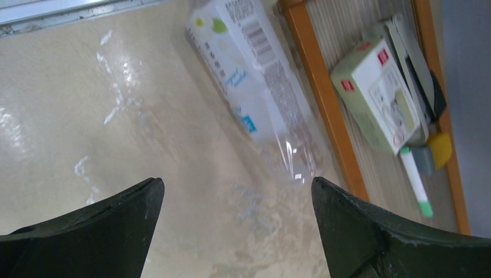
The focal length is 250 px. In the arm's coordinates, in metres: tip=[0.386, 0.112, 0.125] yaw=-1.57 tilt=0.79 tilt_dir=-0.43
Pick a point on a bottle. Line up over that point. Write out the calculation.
Bottle: pixel (232, 35)
Where the gripper would land: (198, 150)
Error right in the picture ≈ 0.012 m
Error up in the picture ≈ 0.095 m
Picture right, in the arm's axes = (cos(yaw), sin(yaw)) = (cos(-1.57), sin(-1.57)) = (0.001, -1.000)
Picture up, in the arm's axes = (-sin(yaw), cos(yaw)) = (1.000, 0.001)
Move = error right × picture right + error up × picture up = 0.012 × (0.001, -1.000) + 0.095 × (1.000, 0.001) = (0.095, -0.012) m
Goal = tip + move = (0.386, 0.112) + (0.095, -0.012) = (0.481, 0.100) m
Distance to move = √(0.095² + (-0.012)²) = 0.096 m
Lined up already (within 0.02 m)? 0.096 ≥ 0.02, so no
